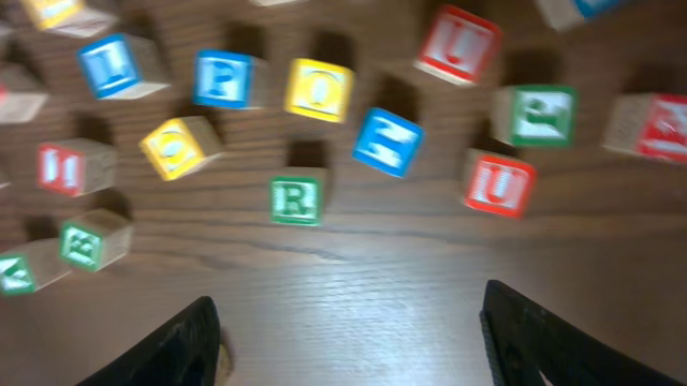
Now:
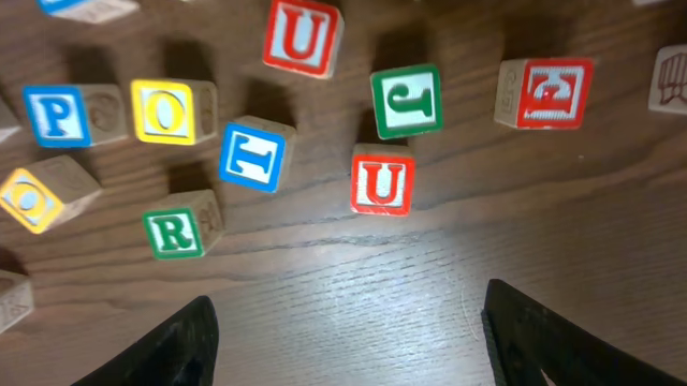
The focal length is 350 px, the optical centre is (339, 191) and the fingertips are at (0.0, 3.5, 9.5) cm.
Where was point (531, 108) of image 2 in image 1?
[653, 137]
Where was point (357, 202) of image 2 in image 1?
[474, 197]
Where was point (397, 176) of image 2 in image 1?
[516, 180]
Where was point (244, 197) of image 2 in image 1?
[356, 181]
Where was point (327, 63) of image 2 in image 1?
[480, 72]
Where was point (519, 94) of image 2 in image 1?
[640, 124]
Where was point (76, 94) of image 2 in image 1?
[245, 62]
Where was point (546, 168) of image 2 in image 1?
[642, 199]
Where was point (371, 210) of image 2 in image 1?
[485, 208]
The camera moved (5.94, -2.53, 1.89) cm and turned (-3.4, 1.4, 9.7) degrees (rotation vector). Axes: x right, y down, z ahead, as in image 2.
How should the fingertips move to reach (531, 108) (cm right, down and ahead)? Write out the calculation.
Match in image 1: (653, 137)
Lens distortion: small
With the camera's turn undone = (653, 137) rotated by (3.4, -1.4, -9.7) degrees = (627, 66)
Parallax in x = 627 - 531 = 96 px
Pixels from centre = 627 - 339 = 288 px
Depth = (focal length * move right - pixels from centre * move ahead) / parallax = (350 * 5.94 - 288 * 1.89) / 96 = (2079 - 544.32) / 96 = 1534.68 / 96 = 16.0 cm
Right of the camera: about 8.9 cm
Down from the camera: about -3.9 cm
Offset = (right, down, depth) - fingertips = (8.9, -3.9, 16.0) - (0.0, 3.5, 9.5) = (8.9, -7.4, 6.5) cm
Between the fingers? no
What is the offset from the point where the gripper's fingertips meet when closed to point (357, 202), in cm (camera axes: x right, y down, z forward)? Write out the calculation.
Match in image 1: (474, 197)
Lens distortion: small
With the camera's turn undone = (474, 197) rotated by (3.4, -1.4, -9.7) degrees = (462, 154)
Parallax in x = 462 - 357 = 105 px
Pixels from centre = 462 - 339 = 123 px
Depth = (focal length * move right - pixels from centre * move ahead) / parallax = (350 * 5.94 - 123 * 1.89) / 105 = (2079 - 232.47) / 105 = 1846.53 / 105 = 17.6 cm
Right of the camera = (x - centre x) * depth / focal length = (357 - 339) * 17.6 / 350 = 0.9 cm
Down from the camera = (y - centre y) * depth / focal length = (202 - 191) * 17.6 / 350 = 0.6 cm
Offset = (right, down, depth) - fingertips = (0.9, 0.6, 17.6) - (0.0, 3.5, 9.5) = (0.9, -2.9, 8.1) cm
Between the fingers? no
